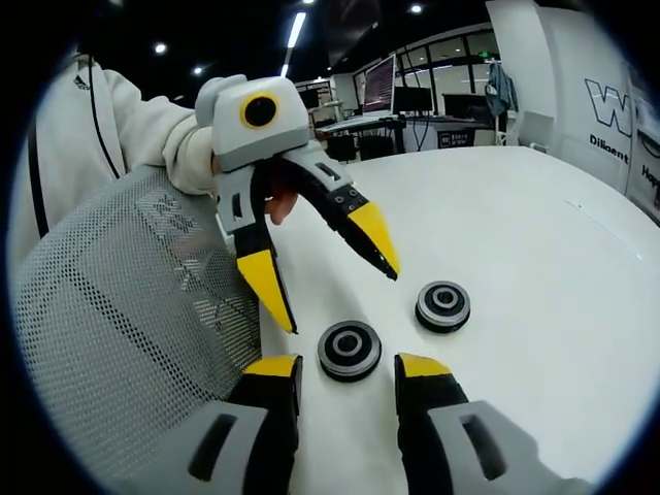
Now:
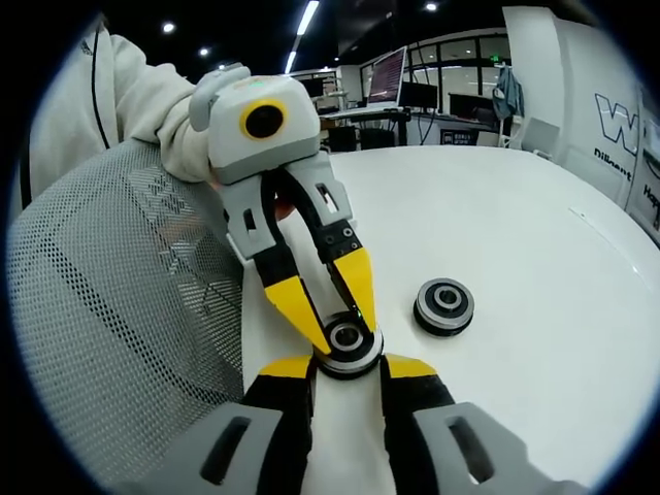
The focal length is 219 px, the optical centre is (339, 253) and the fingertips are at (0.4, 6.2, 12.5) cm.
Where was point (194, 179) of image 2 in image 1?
[199, 192]
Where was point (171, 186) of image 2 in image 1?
[178, 204]
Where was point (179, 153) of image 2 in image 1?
[184, 166]
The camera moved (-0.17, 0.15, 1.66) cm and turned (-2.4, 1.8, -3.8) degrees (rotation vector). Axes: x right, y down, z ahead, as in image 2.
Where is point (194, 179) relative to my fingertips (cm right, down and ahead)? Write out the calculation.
In image 1: (199, 192)
Lens distortion: too large to triangulate
Depth ~ 20.4 cm
Right of the camera ~ -17.0 cm
Down from the camera ~ -8.6 cm
From the fingertips = (right, down, depth) - fingertips = (-17.0, -8.6, 20.4) - (0.4, 6.2, 12.5) = (-17.4, -14.8, 7.9) cm
Between the fingers? no
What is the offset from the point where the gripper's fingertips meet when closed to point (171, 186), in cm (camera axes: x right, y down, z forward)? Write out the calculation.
In image 1: (178, 204)
Lens distortion: too large to triangulate
Depth ~ 17.9 cm
Right of the camera ~ -18.4 cm
Down from the camera ~ -7.4 cm
From the fingertips = (right, down, depth) - fingertips = (-18.4, -7.4, 17.9) - (0.4, 6.2, 12.5) = (-18.8, -13.6, 5.4) cm
Between the fingers? no
